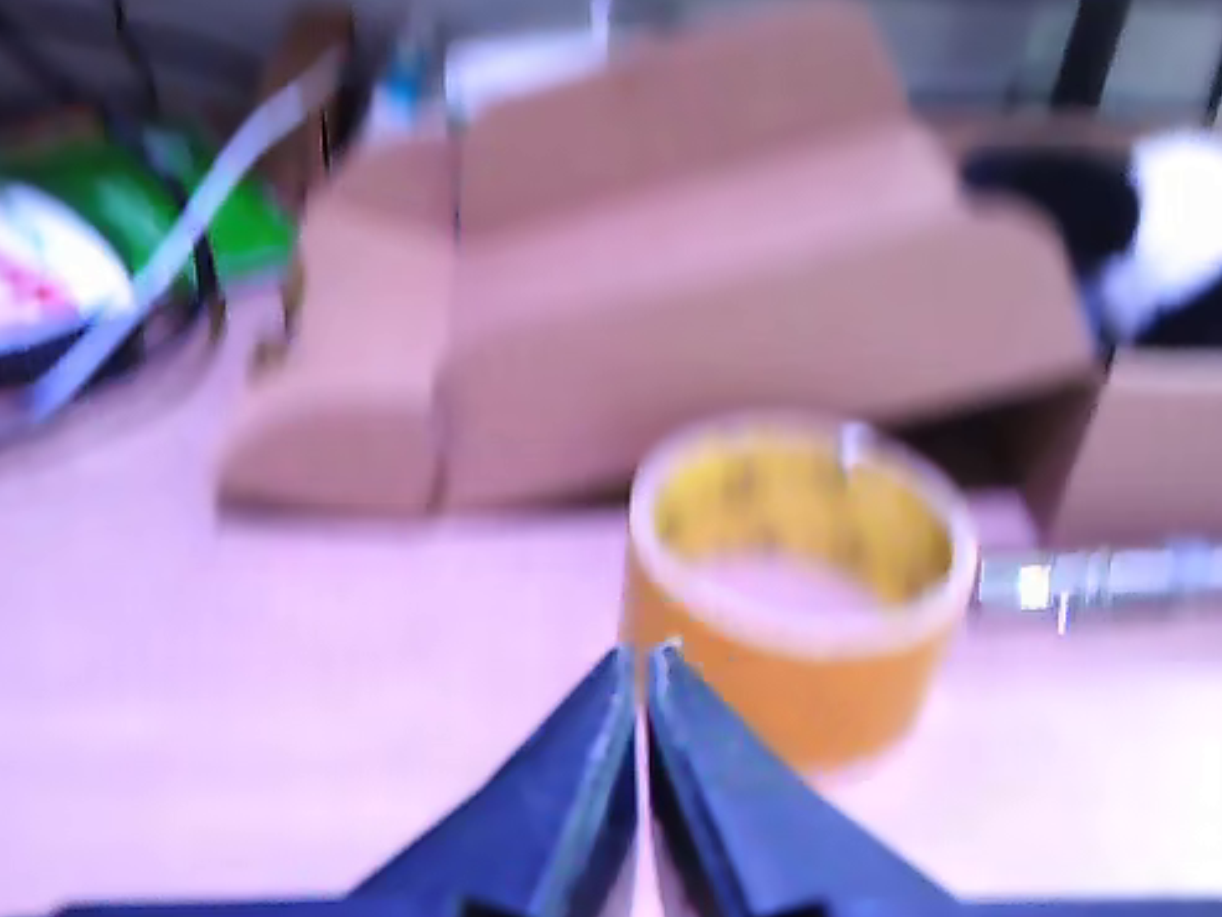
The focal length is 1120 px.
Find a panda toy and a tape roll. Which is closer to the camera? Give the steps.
Panda toy: pixel (1188, 249), depth ≈ 39.0 cm
Tape roll: pixel (814, 499), depth ≈ 32.2 cm
Comparison: 32.2 < 39.0
Closer: tape roll
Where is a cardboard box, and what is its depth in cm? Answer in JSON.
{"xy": [720, 224], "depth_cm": 43.8}
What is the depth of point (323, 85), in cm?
54.2
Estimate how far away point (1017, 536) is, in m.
0.356
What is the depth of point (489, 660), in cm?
30.5
